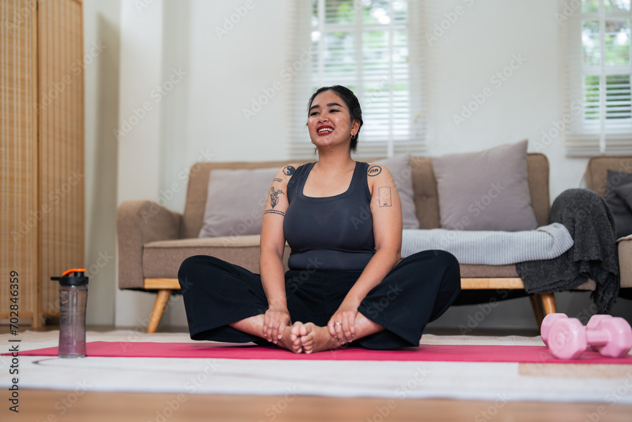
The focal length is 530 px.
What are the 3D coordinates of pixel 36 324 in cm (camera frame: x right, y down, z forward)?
(-158, 64, 300)

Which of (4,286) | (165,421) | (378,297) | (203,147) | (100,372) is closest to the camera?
(165,421)

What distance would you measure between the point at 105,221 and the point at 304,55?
1.80 meters

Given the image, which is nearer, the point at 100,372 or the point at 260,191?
the point at 100,372

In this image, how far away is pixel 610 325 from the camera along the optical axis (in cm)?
138

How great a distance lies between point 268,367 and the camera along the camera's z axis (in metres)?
1.21

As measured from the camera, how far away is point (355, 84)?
3.69 m

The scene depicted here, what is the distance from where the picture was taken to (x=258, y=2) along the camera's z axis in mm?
3818

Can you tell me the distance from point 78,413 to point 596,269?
2.07 meters

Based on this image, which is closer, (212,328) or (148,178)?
(212,328)

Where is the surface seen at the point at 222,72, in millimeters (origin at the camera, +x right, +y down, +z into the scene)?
(-664, -986, 3785)

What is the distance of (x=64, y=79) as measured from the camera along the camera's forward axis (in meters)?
3.40

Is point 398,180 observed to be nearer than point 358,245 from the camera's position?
No

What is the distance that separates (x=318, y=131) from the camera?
184cm

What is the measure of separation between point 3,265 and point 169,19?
1921mm

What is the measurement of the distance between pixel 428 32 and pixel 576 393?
309 centimetres

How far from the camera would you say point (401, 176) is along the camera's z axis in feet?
9.89

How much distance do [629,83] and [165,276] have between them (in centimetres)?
303

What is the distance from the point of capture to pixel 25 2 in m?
3.13

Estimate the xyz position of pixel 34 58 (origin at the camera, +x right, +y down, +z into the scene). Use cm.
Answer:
(-167, -90, 315)

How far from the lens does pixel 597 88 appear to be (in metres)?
3.37

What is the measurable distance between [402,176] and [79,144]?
7.01 feet

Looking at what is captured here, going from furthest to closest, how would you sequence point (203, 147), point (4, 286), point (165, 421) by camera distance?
1. point (203, 147)
2. point (4, 286)
3. point (165, 421)
